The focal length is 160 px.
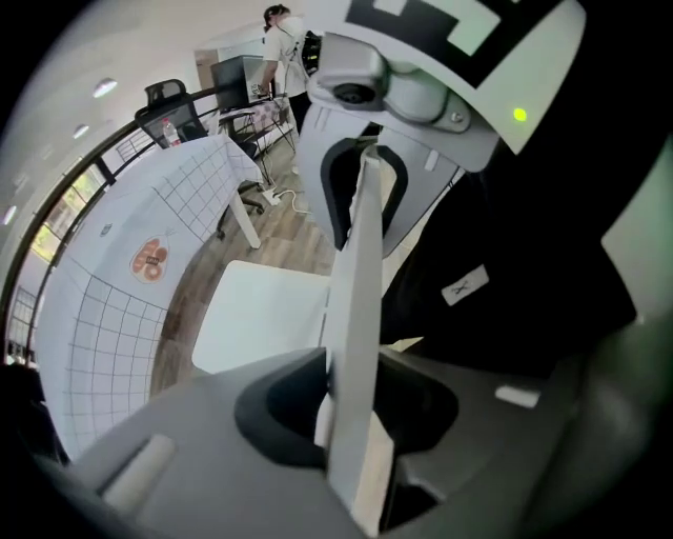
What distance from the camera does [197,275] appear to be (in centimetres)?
90.5

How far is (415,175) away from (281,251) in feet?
3.563

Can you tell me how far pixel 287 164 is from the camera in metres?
1.656

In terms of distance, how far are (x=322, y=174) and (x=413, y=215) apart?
0.067 meters

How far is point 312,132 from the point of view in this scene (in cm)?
7.9

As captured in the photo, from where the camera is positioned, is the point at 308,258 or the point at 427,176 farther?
the point at 308,258

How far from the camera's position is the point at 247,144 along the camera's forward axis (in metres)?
0.876

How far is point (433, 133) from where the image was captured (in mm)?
59

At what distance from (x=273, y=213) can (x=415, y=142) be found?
53.62 inches

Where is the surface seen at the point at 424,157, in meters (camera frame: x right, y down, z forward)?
(0.045, -0.061, 0.070)

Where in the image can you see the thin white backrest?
[359, 305]

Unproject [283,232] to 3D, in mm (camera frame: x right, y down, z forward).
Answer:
(-435, -283, 1140)

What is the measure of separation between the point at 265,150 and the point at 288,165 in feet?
2.154

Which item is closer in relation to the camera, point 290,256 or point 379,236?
point 379,236

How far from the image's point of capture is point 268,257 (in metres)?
1.027

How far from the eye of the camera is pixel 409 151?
0.071 metres

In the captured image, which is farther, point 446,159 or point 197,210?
point 197,210

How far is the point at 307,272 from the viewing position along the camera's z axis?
1002mm
